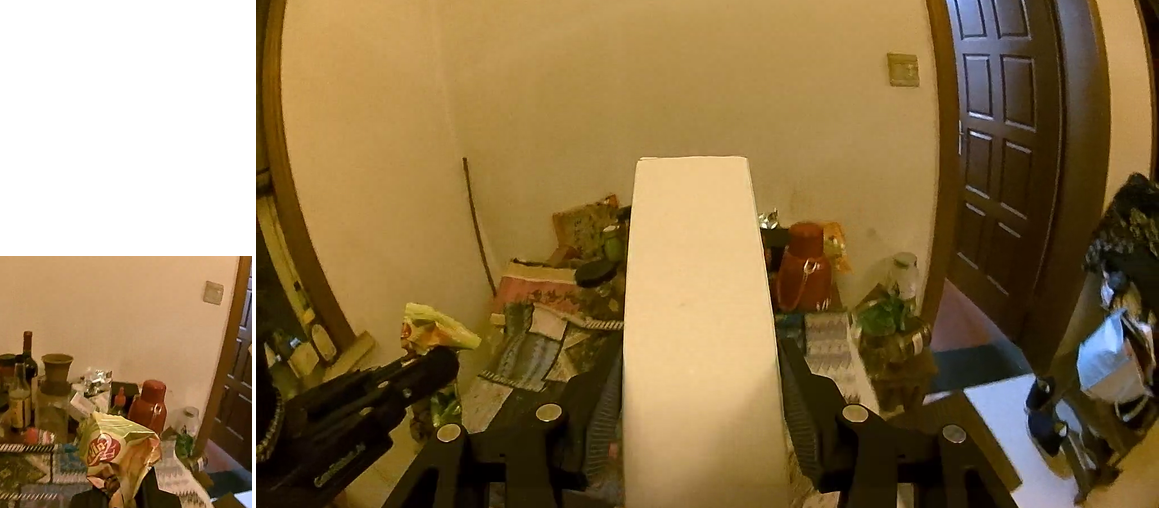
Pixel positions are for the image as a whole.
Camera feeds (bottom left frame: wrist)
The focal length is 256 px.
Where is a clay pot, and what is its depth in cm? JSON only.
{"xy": [56, 367], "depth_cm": 60.9}
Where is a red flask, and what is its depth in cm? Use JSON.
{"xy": [150, 407], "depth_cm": 66.7}
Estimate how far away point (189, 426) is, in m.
1.07
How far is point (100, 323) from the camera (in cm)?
86.0
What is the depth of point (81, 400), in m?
0.80
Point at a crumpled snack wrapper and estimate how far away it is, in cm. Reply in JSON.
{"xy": [120, 456], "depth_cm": 10.9}
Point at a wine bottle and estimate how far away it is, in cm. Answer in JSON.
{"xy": [28, 365], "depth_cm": 69.4}
